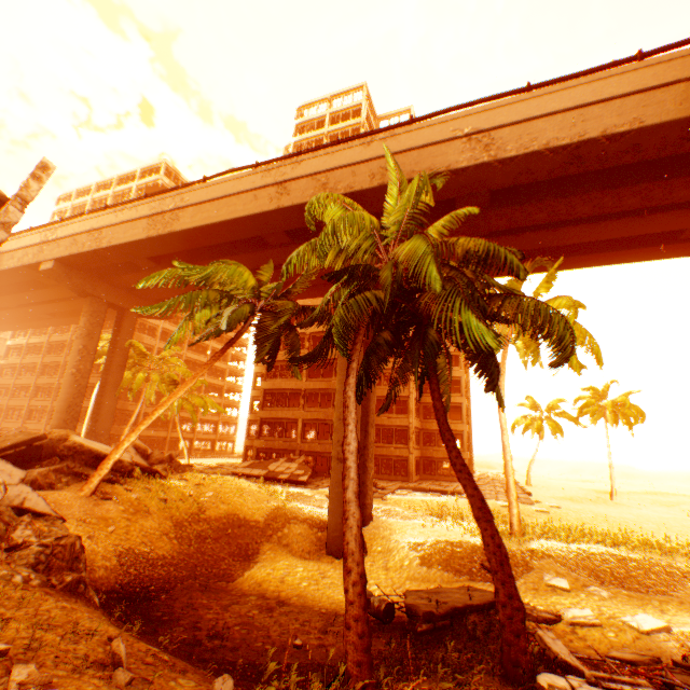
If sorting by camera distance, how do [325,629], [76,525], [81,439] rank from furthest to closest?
[81,439] > [76,525] > [325,629]

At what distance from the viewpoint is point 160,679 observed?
4.96m

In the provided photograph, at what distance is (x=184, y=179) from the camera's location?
54.5 meters

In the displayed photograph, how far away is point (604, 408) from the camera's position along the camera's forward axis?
3816cm

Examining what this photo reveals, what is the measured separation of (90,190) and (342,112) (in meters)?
44.0

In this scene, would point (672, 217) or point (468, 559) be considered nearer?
point (468, 559)

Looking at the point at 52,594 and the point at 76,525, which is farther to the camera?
the point at 76,525

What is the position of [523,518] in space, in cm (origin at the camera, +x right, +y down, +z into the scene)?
(1143, 1108, 2209)

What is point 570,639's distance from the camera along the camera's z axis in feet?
32.4

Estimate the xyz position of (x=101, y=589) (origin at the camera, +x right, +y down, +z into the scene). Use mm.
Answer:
(-6634, 6663, 9414)

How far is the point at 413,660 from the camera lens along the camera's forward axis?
7621 mm

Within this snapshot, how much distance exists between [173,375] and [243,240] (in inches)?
533

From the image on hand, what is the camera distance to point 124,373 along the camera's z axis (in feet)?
104

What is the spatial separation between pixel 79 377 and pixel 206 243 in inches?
642

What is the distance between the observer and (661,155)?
574 inches

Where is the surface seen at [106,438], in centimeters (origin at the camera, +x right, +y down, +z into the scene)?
(-2065, 806, 2983)

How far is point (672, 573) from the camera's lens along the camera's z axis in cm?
1435

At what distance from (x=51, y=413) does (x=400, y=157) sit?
172 feet

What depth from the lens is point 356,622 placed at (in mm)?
5762

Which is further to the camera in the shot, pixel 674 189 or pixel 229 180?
pixel 229 180

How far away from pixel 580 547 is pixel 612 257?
17316mm

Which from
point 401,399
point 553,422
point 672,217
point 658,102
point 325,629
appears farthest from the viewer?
point 553,422

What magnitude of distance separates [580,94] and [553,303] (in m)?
9.13
